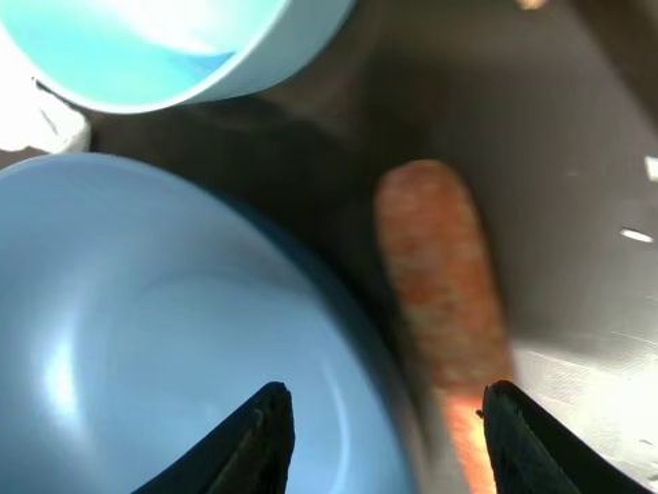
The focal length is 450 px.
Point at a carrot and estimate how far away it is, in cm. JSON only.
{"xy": [431, 238], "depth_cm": 11.1}
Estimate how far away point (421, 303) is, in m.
0.12
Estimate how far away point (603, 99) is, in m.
0.12
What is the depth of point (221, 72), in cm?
9.8
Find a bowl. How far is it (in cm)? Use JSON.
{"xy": [132, 308], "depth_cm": 16.0}
